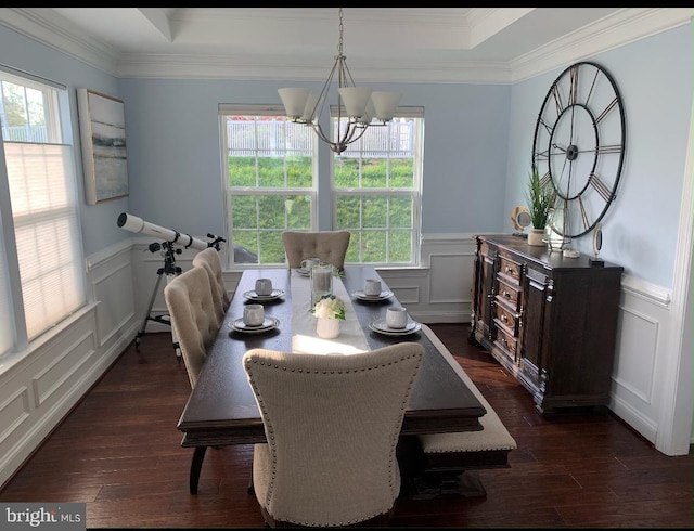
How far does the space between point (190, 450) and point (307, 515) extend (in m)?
1.32

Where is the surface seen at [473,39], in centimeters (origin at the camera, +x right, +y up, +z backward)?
(96, 172, -384)

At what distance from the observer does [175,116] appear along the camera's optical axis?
432 centimetres

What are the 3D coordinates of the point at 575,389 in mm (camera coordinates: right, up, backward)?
(1394, -758, -3074)

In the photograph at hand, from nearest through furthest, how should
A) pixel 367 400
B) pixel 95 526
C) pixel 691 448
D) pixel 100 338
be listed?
pixel 367 400 < pixel 95 526 < pixel 691 448 < pixel 100 338

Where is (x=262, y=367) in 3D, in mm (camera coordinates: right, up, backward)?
(-229, -279, -1373)

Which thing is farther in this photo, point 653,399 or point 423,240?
point 423,240

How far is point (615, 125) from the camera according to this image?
3.09m

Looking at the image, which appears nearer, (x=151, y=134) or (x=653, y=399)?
(x=653, y=399)

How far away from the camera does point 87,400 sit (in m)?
3.31

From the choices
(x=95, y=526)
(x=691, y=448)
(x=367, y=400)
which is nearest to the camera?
(x=367, y=400)

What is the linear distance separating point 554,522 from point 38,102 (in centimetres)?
356

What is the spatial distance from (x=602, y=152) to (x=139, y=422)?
3324 millimetres

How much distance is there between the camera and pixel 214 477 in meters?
2.48

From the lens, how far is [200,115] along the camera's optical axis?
434 centimetres

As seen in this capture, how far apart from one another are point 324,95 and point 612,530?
395 cm

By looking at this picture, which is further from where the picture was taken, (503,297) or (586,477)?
(503,297)

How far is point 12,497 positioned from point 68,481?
0.75 feet

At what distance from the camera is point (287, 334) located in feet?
7.68

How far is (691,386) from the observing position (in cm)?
265

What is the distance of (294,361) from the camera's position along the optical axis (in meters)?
1.36

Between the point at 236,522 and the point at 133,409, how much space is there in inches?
53.3

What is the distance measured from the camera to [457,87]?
451 centimetres
